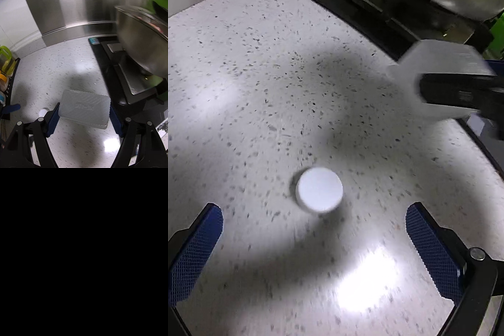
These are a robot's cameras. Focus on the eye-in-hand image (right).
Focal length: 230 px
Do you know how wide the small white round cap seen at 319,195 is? That'd be about 3 cm.
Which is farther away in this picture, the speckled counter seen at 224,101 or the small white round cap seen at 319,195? The speckled counter is more distant.
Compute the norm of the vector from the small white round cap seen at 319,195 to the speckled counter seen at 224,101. Approximately 11 cm.
